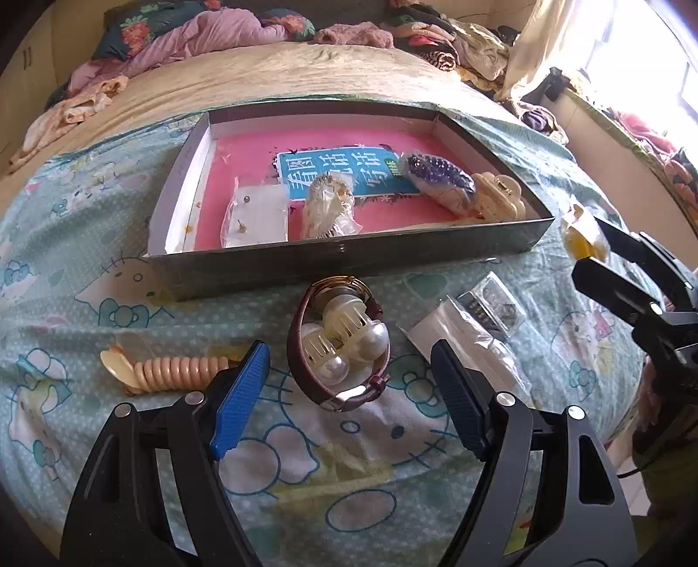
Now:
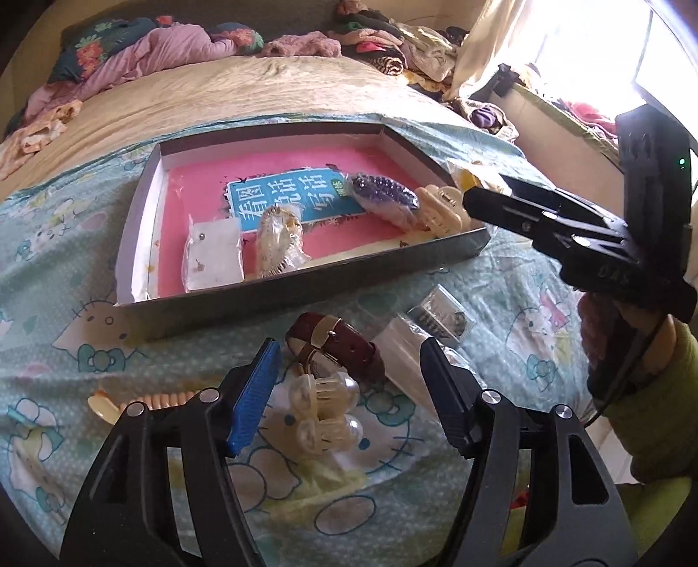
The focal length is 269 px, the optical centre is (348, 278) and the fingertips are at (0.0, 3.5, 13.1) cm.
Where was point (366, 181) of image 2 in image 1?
[422, 160]
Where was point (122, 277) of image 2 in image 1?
[157, 229]
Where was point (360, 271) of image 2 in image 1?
[410, 249]
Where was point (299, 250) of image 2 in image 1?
[349, 218]
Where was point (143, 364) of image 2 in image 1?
[167, 324]
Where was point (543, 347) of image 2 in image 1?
[586, 355]
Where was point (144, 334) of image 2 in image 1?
[173, 293]
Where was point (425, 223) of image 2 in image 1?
[479, 211]
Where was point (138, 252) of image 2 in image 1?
[177, 210]
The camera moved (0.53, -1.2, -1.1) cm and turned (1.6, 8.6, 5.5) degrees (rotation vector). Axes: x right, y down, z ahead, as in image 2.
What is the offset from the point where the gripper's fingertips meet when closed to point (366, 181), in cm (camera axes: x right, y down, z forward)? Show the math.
In image 1: (422, 160)
Lens distortion: too large to triangulate
Depth by eye ≈ 22.6 cm
Right of the camera ≈ 1.6 cm
Down from the camera ≈ -8.5 cm
From the fingertips = (right, down, depth) - fingertips = (1.6, -8.5, 22.6) - (0.0, 3.5, 13.1) = (1.6, -12.0, 9.5) cm
Would closing now pinch that exact spot? no
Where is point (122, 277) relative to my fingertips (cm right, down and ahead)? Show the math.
In image 1: (157, 229)
Lens distortion: too large to triangulate
Depth by eye ≈ 11.9 cm
Right of the camera ≈ -13.5 cm
Down from the camera ≈ 0.0 cm
From the fingertips = (right, down, depth) - fingertips = (-13.5, 0.0, 11.9) - (0.0, 3.5, 13.1) = (-13.5, -3.5, -1.2) cm
Would closing now pinch that exact spot? no
